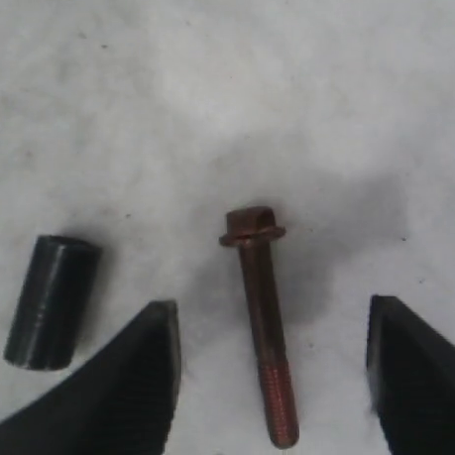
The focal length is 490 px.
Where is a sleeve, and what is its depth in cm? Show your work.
Location: (53, 298)
Opposite edges: (33, 370), (72, 238)
Size in pixels = sqrt((72 - 33)^2 + (370 - 238)^2) = 138 px
True size ≈ 3.6 cm
Distance from the camera = focal length * true size / size in pixels = 490 * 3.6 / 138 = 12.8 cm
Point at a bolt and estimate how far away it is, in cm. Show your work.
Location: (260, 326)
Opposite edges: (250, 207), (264, 406)
Size in pixels = sqrt((264 - 250)^2 + (406 - 207)^2) = 199 px
True size ≈ 6.1 cm
Distance from the camera = focal length * true size / size in pixels = 490 * 6.1 / 199 = 15.0 cm
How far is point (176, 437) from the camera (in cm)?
15.2
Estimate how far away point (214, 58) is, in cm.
15.5
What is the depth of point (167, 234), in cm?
15.1
